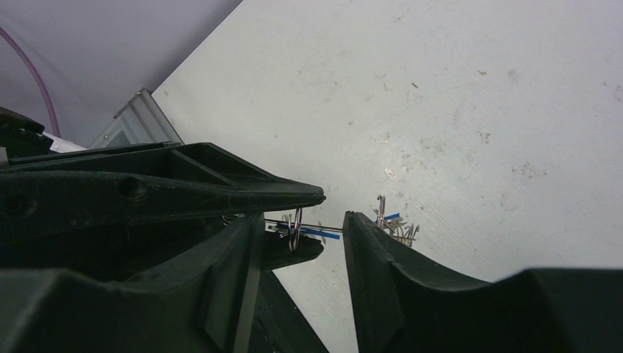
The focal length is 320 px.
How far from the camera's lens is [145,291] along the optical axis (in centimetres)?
4.5

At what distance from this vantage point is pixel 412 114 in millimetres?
468

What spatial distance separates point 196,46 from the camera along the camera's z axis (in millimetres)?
676

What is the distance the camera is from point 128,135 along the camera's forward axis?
2.111 ft

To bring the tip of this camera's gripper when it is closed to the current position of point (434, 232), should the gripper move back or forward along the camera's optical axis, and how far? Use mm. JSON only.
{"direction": "forward", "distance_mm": 270}

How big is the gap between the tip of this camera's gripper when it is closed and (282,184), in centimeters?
1.8

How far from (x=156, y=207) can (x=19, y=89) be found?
0.60m

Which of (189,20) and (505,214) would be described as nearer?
(505,214)

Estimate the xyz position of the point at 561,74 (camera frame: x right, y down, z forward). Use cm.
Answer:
(33.3, -13.3, 41.6)

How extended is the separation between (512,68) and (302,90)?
1.020 feet

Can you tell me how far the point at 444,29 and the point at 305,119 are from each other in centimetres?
25.4

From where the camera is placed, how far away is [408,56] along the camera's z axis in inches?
19.37

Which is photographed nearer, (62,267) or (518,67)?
(62,267)

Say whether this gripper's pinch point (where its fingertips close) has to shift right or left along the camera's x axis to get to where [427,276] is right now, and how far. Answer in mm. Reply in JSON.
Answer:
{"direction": "right", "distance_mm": 30}

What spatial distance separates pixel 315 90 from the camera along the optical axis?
0.53 metres

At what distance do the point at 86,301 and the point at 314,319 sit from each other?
447 mm

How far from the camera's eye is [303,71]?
548 mm

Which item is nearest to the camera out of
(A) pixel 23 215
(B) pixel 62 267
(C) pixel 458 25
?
(A) pixel 23 215

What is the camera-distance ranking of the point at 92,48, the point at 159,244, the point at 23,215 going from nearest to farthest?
the point at 23,215
the point at 159,244
the point at 92,48

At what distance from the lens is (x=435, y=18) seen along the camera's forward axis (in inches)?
19.41

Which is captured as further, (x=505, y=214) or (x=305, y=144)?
(x=305, y=144)

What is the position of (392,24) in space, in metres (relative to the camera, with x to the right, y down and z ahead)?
(0.135, -0.245, 0.514)

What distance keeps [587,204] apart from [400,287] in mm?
436

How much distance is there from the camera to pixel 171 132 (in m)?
0.61

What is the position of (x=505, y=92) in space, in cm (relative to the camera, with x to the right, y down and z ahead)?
(26.9, -11.4, 43.3)

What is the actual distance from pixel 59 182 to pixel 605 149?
0.52 m

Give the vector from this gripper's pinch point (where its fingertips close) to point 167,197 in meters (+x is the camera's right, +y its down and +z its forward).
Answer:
(-0.054, -0.010, -0.022)
